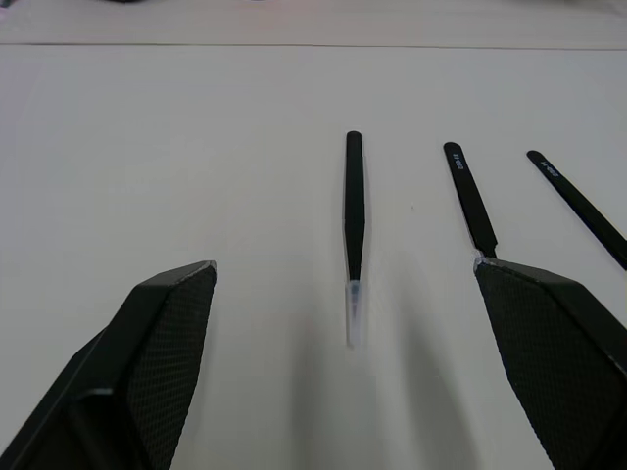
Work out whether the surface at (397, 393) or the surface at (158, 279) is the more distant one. surface at (397, 393)
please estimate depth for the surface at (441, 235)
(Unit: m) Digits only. 0.166
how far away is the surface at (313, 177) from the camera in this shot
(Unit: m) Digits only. 0.190
